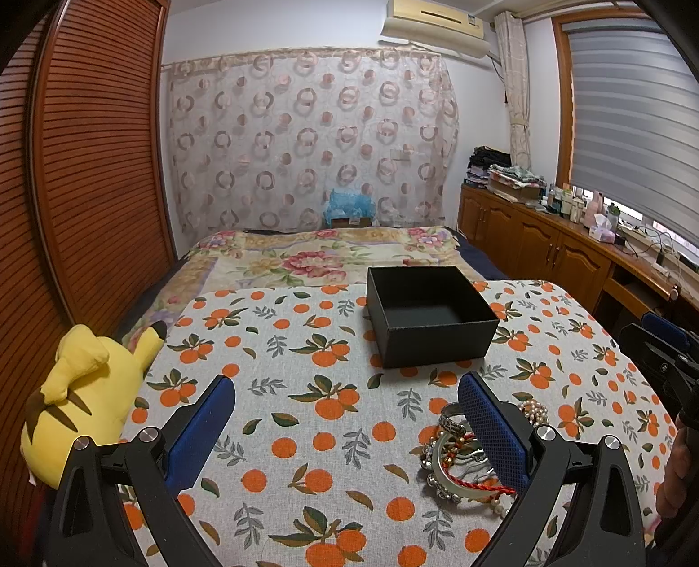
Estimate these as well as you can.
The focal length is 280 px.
**Question:** Depth to the surface at x=285, y=207, please. Measure in centimeters. Write numbers in words.
**Answer:** two hundred eight centimetres

**Question:** Judging from the image, how far is the floral bedspread at x=328, y=258 from the surface at x=488, y=508 (centimeters)? Write numbers in words.
**Answer:** one hundred seventeen centimetres

**Question:** Quick one: how much further out is the floral bedspread at x=328, y=258 than the surface at x=232, y=449 (centimeters)? Write numbers in words.
**Answer:** one hundred six centimetres

**Question:** The surface at x=467, y=214 or the surface at x=350, y=406: which one is nearer the camera?
**Answer:** the surface at x=350, y=406

**Question:** Find the depth of the surface at x=488, y=508. Measure in centimeters. Write numbers in words.
**Answer:** fourteen centimetres

**Question:** Say the depth of the surface at x=467, y=222. Measure in centimeters. Write numbers in words.
**Answer:** two hundred nineteen centimetres

